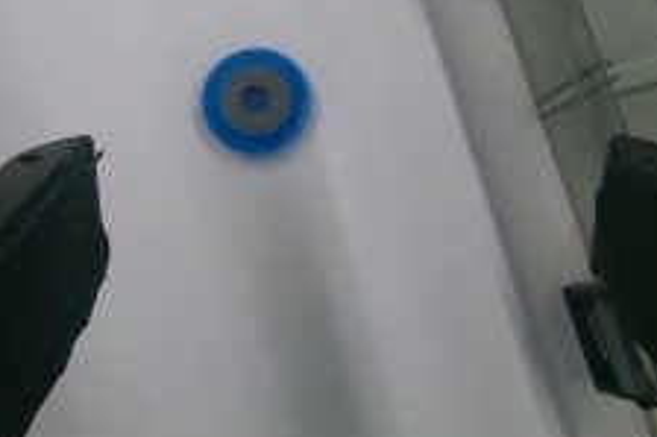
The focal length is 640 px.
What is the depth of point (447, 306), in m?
0.168
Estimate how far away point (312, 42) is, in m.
0.181
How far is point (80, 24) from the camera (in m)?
0.181
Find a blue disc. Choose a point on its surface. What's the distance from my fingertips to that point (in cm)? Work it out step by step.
Where the fingertips would meet: at (339, 166), depth ≈ 11.2 cm
Blue disc: at (256, 92), depth ≈ 17.1 cm
Forward = object depth - fingertip depth = 17.1 - 11.2 = 5.9 cm
Right of the fingertips ≈ -1.8 cm
Down from the fingertips ≈ -1.6 cm
Total distance = √(forward² + right² + down²) = √(5.9² + (-1.8)² + (-1.6)²) = 6.4 cm
